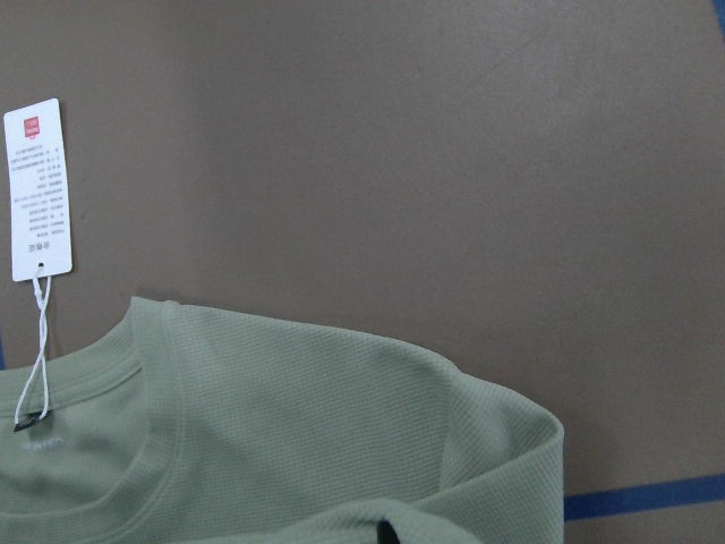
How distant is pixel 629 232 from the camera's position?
0.723 feet

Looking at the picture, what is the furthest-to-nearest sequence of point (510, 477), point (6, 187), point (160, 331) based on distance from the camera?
1. point (6, 187)
2. point (160, 331)
3. point (510, 477)

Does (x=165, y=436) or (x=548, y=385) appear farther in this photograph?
(x=165, y=436)

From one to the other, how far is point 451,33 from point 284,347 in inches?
6.60

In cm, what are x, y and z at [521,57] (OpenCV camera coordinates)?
(7.1, -9.6, 23.6)

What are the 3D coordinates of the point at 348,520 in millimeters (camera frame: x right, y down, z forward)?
(-5, 84, 175)

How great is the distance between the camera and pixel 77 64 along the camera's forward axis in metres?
0.30

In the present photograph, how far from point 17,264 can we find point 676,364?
33.7 centimetres

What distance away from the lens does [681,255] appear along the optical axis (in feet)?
0.70

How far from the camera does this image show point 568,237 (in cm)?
22.6

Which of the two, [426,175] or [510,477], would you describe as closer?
[510,477]

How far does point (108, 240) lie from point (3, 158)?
0.299 feet

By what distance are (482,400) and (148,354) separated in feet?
0.54

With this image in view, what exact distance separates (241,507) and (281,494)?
2.2 centimetres

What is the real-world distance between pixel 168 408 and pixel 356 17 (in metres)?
0.22

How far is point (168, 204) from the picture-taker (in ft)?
0.91

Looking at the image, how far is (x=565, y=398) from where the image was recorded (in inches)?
8.77

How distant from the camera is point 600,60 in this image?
228 millimetres

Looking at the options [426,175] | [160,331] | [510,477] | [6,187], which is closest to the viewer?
[510,477]

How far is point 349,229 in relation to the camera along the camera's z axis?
252mm

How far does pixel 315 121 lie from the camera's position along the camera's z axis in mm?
260

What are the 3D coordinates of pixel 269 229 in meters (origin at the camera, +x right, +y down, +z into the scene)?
(-0.047, -0.020, 0.262)

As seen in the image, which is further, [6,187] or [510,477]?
[6,187]
